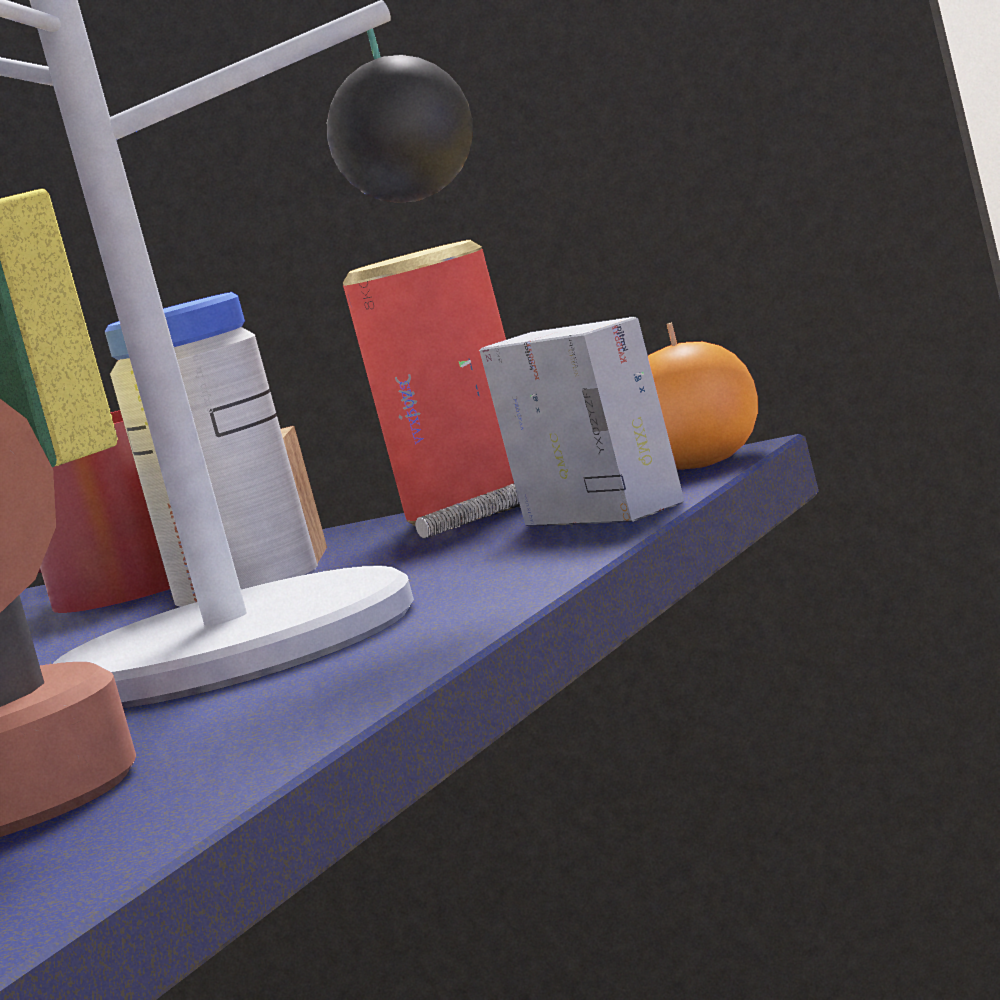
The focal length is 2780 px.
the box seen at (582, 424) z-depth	114.5 cm.
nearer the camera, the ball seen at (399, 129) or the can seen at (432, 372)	The ball.
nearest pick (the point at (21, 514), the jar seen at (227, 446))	The point at (21, 514).
